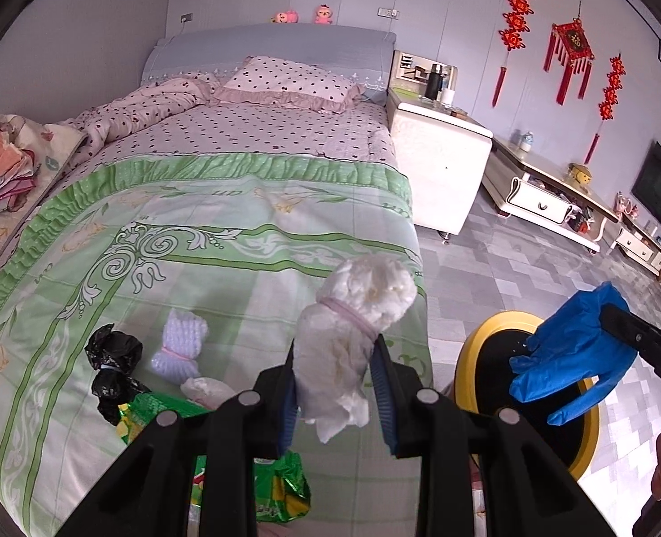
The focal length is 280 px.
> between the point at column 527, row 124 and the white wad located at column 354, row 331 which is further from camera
point at column 527, row 124
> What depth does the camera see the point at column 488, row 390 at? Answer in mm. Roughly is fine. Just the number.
274
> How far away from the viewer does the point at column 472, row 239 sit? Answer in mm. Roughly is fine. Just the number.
1396
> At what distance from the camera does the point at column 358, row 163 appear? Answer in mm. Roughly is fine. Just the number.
702
